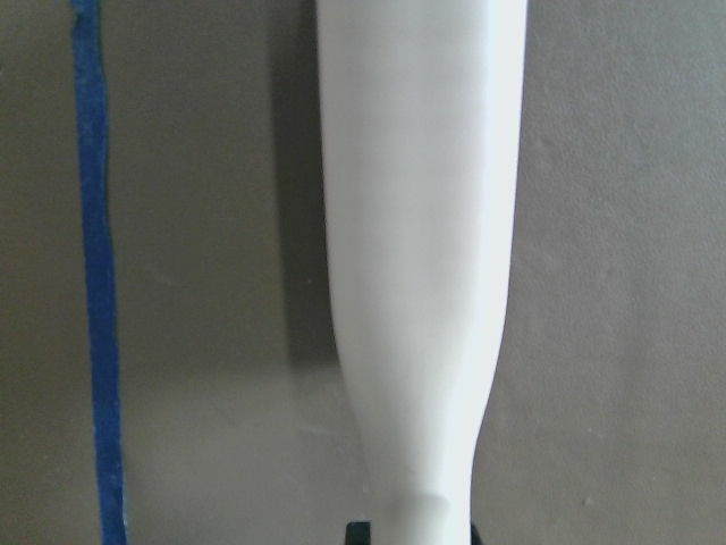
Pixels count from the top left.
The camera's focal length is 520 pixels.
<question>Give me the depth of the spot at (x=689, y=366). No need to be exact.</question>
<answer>It's about 17 centimeters away.</answer>
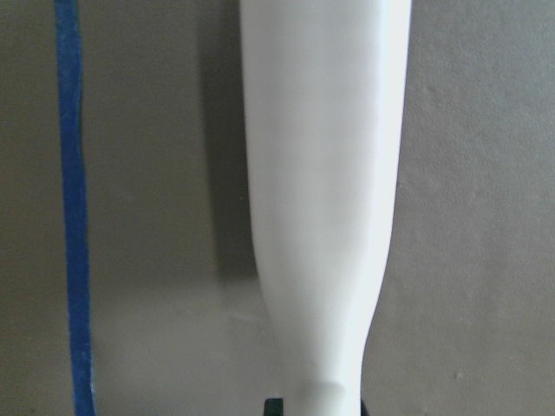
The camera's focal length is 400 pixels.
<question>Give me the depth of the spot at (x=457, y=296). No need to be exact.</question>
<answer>It's about 17 centimeters away.</answer>
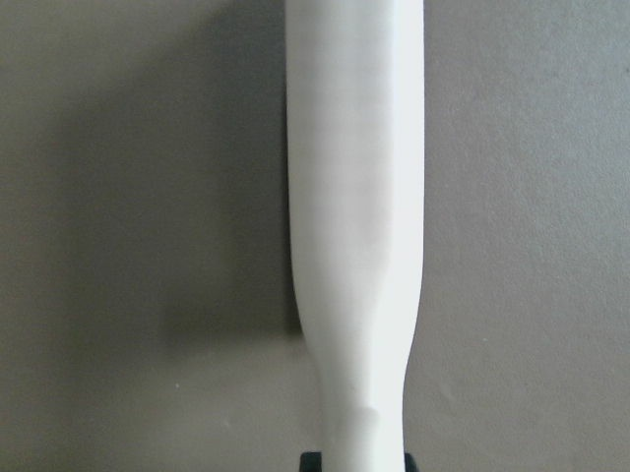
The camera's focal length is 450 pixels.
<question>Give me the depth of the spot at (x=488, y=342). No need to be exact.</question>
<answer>It's about 19 centimeters away.</answer>
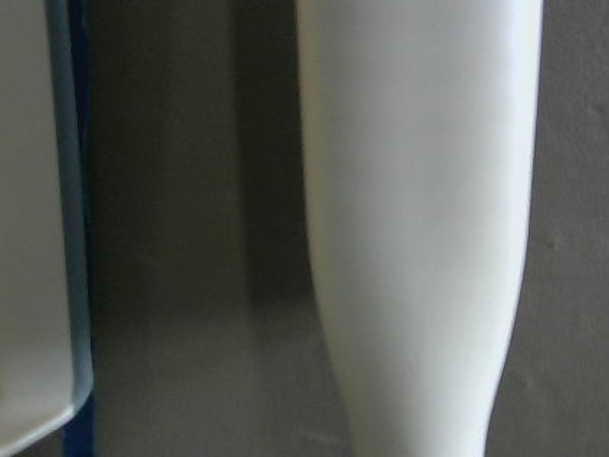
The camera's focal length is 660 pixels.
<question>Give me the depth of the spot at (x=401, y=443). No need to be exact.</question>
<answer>It's about 11 centimeters away.</answer>
